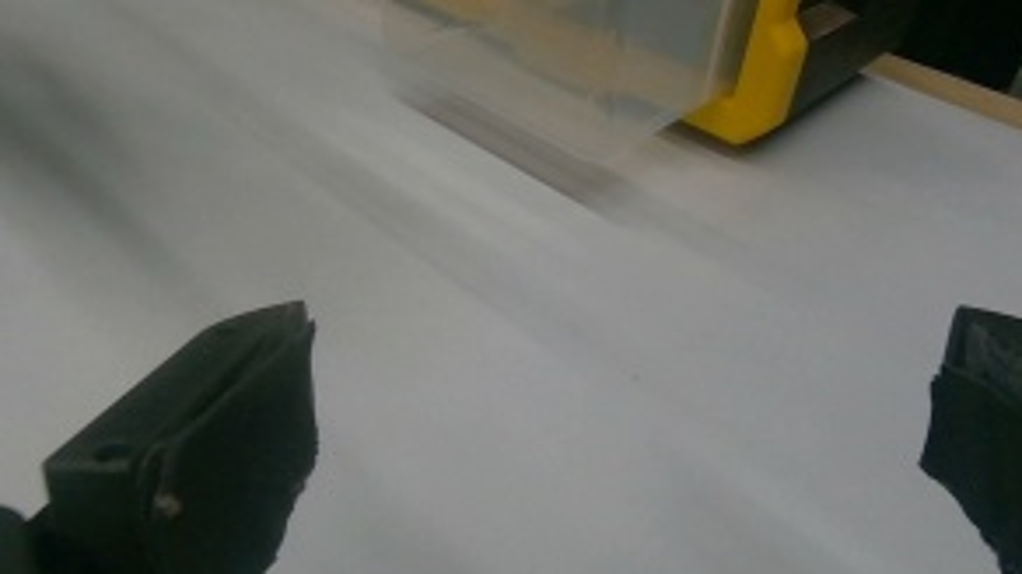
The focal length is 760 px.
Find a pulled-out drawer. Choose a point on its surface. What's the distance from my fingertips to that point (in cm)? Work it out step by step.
Where the fingertips would meet: pixel (604, 347), depth ≈ 11.2 cm
Pulled-out drawer: pixel (575, 5), depth ≈ 22.7 cm
Ahead = object depth - fingertip depth = 22.7 - 11.2 = 11.5 cm
Right of the fingertips ≈ 0.1 cm
Down from the fingertips ≈ -9.6 cm
Distance = sqrt(ahead^2 + right^2 + down^2) = sqrt(11.5^2 + 0.1^2 + (-9.6)^2) = 15.0 cm
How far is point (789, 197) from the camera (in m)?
0.295
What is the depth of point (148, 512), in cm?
6.2
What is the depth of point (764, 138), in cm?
33.1
